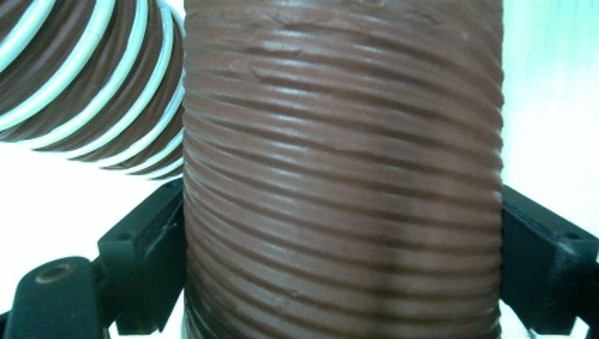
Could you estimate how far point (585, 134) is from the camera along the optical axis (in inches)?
5.50

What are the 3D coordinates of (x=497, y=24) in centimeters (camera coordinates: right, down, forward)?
(3.9, -2.9, 6.0)

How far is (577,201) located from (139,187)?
0.22 metres

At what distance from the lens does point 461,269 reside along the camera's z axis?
0.195 ft

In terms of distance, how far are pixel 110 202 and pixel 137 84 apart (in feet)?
0.33

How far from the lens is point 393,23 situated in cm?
5.0

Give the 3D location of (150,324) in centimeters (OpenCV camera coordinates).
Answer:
(-3.3, 3.4, 6.8)

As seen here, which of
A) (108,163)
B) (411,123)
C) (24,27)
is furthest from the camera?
(108,163)

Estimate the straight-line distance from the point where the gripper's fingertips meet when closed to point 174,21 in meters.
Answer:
0.10

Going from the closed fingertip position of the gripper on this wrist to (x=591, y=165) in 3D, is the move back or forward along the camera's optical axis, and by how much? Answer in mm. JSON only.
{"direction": "forward", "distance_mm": 23}

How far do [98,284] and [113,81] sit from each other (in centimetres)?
7.1

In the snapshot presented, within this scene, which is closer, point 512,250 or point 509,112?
point 512,250

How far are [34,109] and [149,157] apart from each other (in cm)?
5.1

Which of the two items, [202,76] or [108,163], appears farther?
[108,163]

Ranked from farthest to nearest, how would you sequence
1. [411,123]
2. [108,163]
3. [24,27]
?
1. [108,163]
2. [24,27]
3. [411,123]

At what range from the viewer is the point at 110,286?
0.06 metres

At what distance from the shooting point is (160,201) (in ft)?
0.25

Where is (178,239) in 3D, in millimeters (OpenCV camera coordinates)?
(-30, 17, 75)

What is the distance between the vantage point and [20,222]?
19.3 centimetres

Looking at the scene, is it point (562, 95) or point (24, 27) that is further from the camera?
point (562, 95)

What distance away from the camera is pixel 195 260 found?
0.222 feet

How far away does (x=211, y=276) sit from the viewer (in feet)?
0.21

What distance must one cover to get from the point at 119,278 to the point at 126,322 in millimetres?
12

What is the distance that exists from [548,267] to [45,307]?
3.67 inches

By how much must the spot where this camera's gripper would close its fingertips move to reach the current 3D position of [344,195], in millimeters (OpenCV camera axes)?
(-2, -3, -61)

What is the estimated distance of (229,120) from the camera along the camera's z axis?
2.27 inches

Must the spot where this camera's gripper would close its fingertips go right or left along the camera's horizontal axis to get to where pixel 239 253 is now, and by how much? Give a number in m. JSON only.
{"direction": "left", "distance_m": 0.021}
